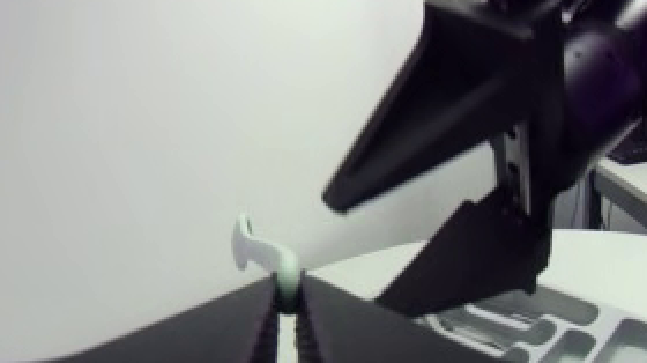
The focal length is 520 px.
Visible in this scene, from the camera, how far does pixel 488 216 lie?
0.791ft

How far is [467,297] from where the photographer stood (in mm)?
217

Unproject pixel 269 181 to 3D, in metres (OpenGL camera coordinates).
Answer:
(-0.087, 0.000, -0.837)

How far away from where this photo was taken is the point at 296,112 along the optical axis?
0.861 m

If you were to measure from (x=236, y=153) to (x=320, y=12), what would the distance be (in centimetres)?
28.9

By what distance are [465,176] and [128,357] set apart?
125.6cm

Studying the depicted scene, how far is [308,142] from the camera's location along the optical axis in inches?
34.91

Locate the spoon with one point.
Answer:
(271, 253)

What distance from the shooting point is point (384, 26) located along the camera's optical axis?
986mm

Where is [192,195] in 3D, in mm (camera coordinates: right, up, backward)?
(-189, -21, -742)

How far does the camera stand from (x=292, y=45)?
0.836 m

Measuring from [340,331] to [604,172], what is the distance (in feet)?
4.414

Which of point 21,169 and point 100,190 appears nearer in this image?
point 21,169

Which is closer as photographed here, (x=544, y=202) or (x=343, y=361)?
(x=343, y=361)

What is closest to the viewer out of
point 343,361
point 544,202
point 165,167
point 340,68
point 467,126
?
point 343,361

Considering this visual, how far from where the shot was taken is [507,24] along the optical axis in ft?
0.506

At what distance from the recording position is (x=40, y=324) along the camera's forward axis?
59.8 centimetres

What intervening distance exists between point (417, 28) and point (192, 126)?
564mm
